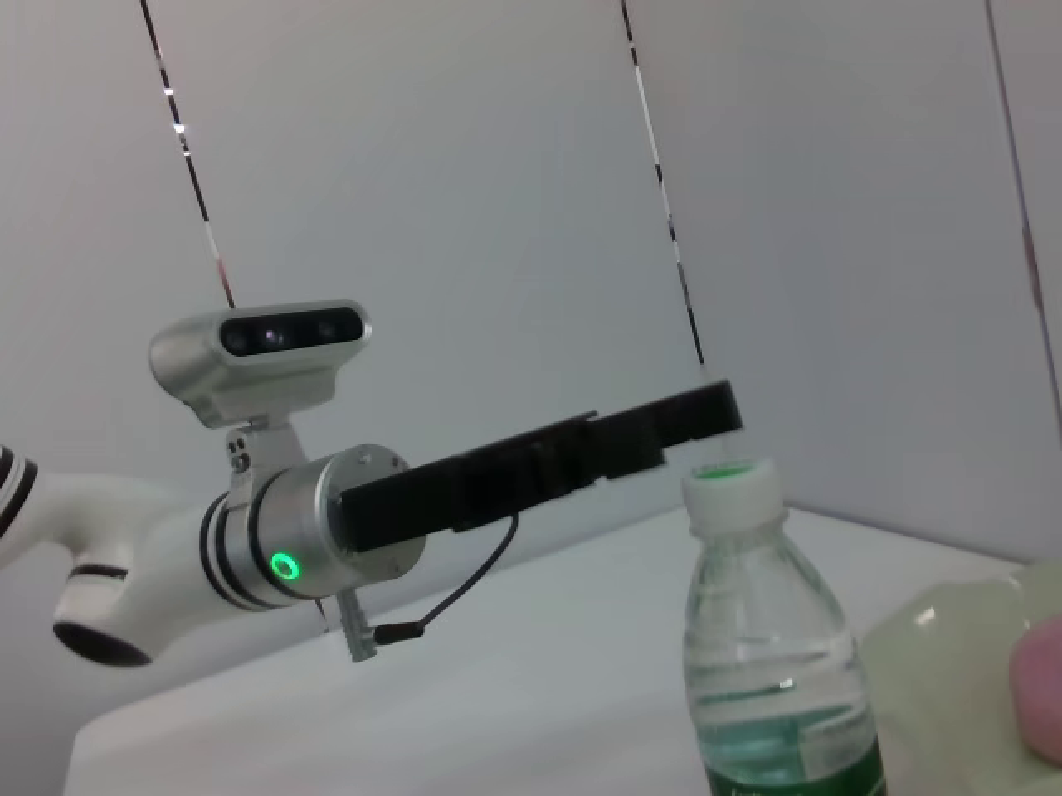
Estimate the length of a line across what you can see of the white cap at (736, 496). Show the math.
Real size: about 3.2 cm
Edge pixels: (685, 507), (780, 488)
Size in pixels = sqrt((780 - 685)^2 + (507 - 488)^2) = 97 px
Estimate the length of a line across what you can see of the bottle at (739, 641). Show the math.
Real size: about 5.4 cm
Edge pixels: (683, 653), (843, 621)
Size in pixels = sqrt((843 - 683)^2 + (653 - 621)^2) = 163 px
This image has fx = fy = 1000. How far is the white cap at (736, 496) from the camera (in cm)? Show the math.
Distance = focal length * real size / size in pixels = 1000 * 3.2 / 97 = 33.0 cm
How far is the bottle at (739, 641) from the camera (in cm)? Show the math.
Distance = focal length * real size / size in pixels = 1000 * 5.4 / 163 = 33.1 cm
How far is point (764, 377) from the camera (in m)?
0.860
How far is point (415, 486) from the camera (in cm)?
37.4
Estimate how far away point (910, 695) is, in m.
0.452
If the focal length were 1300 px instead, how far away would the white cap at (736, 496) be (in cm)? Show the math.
Distance = focal length * real size / size in pixels = 1300 * 3.2 / 97 = 42.9 cm
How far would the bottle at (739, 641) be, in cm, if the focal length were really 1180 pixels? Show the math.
Distance = focal length * real size / size in pixels = 1180 * 5.4 / 163 = 39.1 cm
